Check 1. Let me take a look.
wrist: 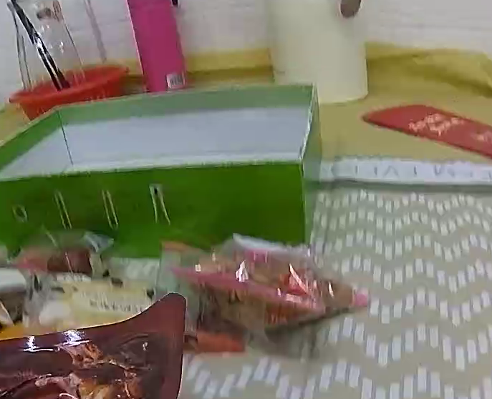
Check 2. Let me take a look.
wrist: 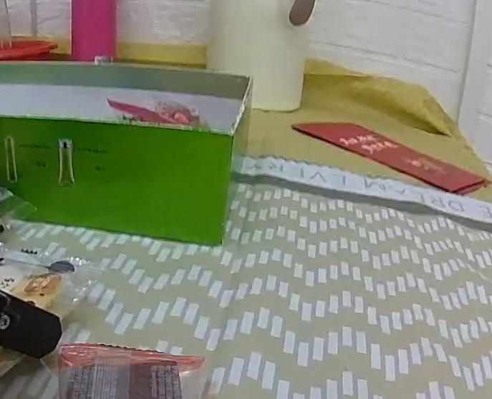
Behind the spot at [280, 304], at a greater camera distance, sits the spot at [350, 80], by 496 millimeters.
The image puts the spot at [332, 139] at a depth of 574 millimeters.
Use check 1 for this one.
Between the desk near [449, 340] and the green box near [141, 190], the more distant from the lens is the green box.
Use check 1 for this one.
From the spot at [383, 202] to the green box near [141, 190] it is 190 millimeters.
